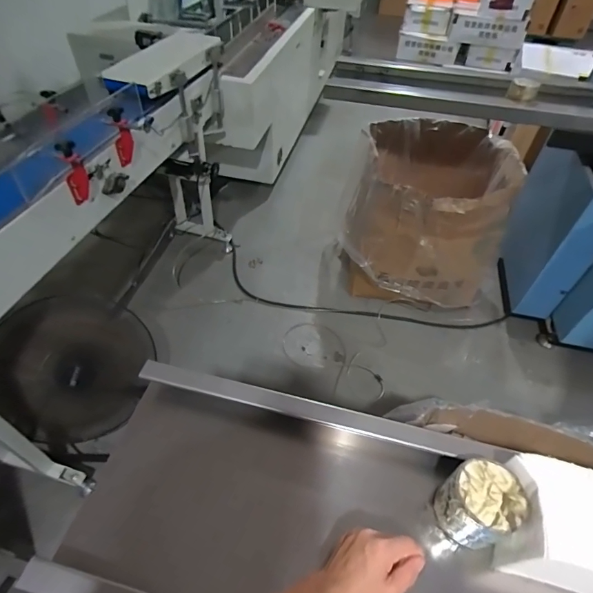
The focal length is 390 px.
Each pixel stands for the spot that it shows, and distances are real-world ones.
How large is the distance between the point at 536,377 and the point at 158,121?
1891mm

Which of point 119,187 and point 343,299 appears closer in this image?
point 119,187

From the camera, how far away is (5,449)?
3.915 ft

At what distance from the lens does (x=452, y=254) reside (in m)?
1.595

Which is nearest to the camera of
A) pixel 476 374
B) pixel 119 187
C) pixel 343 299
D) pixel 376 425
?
pixel 376 425

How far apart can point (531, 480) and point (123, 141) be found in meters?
1.333

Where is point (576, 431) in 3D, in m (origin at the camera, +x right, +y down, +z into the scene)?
(0.635, 0.308, 0.885)

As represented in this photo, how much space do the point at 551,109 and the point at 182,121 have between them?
4.347 ft

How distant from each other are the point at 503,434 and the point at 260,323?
3.770 ft

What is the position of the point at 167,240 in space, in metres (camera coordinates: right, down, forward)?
(-0.746, -0.324, 2.250)

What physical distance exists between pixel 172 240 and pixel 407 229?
138.4 centimetres

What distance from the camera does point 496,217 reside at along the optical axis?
1481mm

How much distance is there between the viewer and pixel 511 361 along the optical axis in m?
1.791

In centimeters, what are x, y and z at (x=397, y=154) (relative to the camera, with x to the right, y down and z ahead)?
(48.8, -68.8, 188.5)

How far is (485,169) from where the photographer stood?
1787mm

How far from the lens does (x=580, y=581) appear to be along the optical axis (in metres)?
0.438

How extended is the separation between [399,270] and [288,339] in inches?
22.73

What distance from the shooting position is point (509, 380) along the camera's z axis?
1.737 metres

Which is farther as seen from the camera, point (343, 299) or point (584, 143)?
point (343, 299)

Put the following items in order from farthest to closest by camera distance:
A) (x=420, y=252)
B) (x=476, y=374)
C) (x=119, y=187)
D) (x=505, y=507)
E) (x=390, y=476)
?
(x=476, y=374)
(x=420, y=252)
(x=119, y=187)
(x=390, y=476)
(x=505, y=507)

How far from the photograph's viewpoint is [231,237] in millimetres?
2226

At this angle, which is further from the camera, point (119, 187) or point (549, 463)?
point (119, 187)

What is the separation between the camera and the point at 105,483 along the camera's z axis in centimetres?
58.0
